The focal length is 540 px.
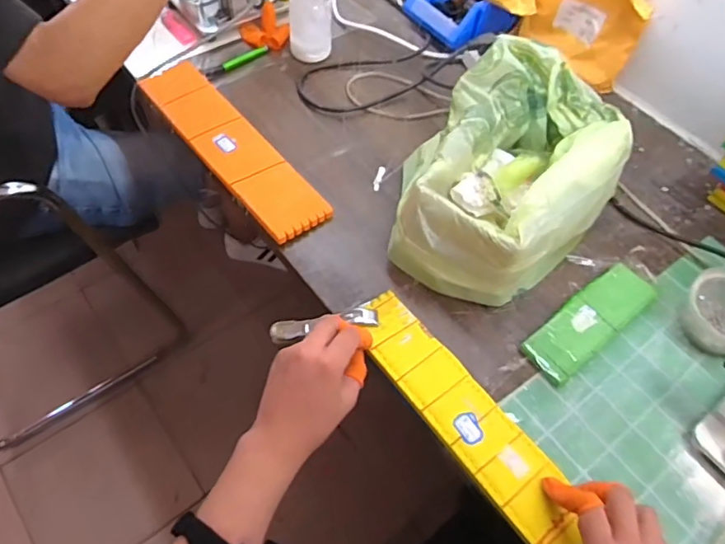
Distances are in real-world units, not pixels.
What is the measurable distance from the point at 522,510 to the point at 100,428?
97.7 cm

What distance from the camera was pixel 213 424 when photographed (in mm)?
1165

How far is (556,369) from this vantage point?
0.568m

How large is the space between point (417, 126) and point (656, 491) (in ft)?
1.734

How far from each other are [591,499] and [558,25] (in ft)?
2.232

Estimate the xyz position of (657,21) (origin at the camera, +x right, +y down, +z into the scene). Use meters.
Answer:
(0.403, -0.342, 0.737)

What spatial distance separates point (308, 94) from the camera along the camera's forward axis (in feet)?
2.562

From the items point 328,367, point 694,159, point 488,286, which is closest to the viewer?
point 328,367

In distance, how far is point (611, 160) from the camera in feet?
1.991

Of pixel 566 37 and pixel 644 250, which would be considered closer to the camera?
pixel 644 250

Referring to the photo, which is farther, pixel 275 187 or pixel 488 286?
pixel 275 187

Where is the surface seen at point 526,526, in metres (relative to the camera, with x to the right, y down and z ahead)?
(0.142, 0.220, 0.466)

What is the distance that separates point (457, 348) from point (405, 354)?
0.243 feet

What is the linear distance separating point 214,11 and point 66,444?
907mm

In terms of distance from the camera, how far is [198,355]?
124.8 centimetres

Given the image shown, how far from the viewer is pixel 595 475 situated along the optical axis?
1.688 feet

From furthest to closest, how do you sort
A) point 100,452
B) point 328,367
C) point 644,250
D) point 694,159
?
point 100,452 > point 694,159 > point 644,250 > point 328,367

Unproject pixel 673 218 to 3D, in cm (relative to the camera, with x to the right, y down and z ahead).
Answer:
(40.8, -7.1, 70.5)

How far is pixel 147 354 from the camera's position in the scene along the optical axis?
1.269 meters

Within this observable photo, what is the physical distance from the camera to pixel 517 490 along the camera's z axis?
18.93 inches

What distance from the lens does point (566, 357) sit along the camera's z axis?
22.50 inches

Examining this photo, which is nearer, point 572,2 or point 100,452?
point 572,2

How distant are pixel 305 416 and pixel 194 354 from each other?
2.790ft
